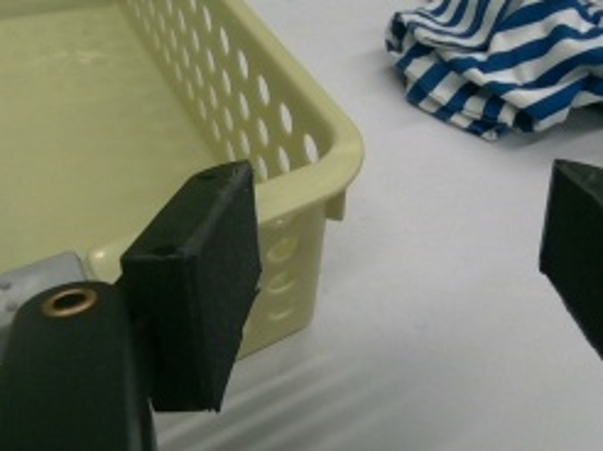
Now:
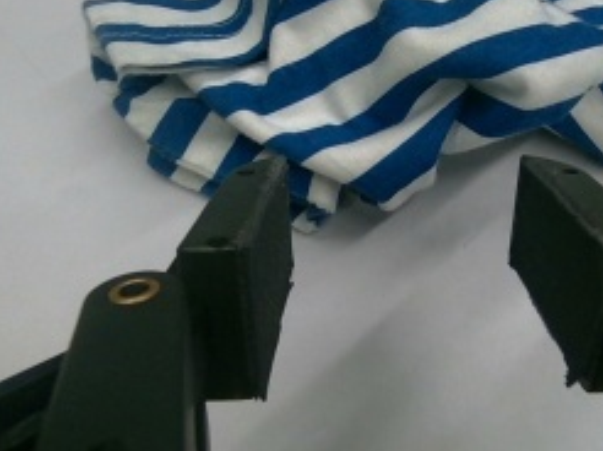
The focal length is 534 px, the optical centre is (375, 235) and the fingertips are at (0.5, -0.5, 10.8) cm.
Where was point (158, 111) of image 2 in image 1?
[426, 66]
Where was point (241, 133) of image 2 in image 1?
[469, 80]
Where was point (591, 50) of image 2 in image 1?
out of view
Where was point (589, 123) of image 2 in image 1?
out of view
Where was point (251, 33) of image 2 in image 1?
[478, 37]
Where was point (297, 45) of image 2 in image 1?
[505, 44]
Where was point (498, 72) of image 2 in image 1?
out of view
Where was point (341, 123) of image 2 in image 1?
[521, 84]
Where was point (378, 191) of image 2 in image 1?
[538, 113]
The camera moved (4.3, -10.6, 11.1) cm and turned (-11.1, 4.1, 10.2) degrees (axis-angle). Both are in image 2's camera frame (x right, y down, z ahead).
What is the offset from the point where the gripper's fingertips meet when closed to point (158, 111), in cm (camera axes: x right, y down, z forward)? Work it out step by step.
In image 1: (426, 66)
Lens distortion: small
With the camera's turn undone = (426, 66) rotated by (11.1, -4.1, -10.2) degrees = (347, -59)
Parallax in x = 347 - 158 = 189 px
Pixels from centre = 347 - 375 = -28 px
Depth = (focal length * move right - pixels from centre * move ahead) / parallax = (534 * 4.3 - (-28) * 11.1) / 189 = (2296.2 - (-310.8)) / 189 = 2607 / 189 = 13.8 cm
Right of the camera = (x - centre x) * depth / focal length = (158 - 375) * 13.8 / 534 = -5.6 cm
Down from the camera = (y - centre y) * depth / focal length = (111 - 235) * 13.8 / 534 = -3.2 cm
From the fingertips = (right, down, depth) - fingertips = (-5.6, -3.2, 13.8) - (0.5, -0.5, 10.8) = (-6.1, -2.7, 3.0) cm
Would the fingertips close on that exact spot? no
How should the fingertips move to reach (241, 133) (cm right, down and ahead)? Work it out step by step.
In image 1: (469, 80)
Lens distortion: small
With the camera's turn undone = (469, 80) rotated by (11.1, -4.1, -10.2) degrees = (396, -50)
Parallax in y = -50 - 133 = -183 px
Pixels from centre = -50 - 235 = -285 px
Depth = (focal length * move down - pixels from centre * move ahead) / parallax = (534 * (-10.6) - (-285) * 11.1) / (-183) = (-5660.4 - (-3163.5)) / (-183) = -2496.9 / (-183) = 13.6 cm
Right of the camera = (x - centre x) * depth / focal length = (241 - 375) * 13.6 / 534 = -3.4 cm
Down from the camera = (y - centre y) * depth / focal length = (133 - 235) * 13.6 / 534 = -2.6 cm
From the fingertips = (right, down, depth) - fingertips = (-3.4, -2.6, 13.6) - (0.5, -0.5, 10.8) = (-3.9, -2.1, 2.8) cm
Would the fingertips close on that exact spot? no
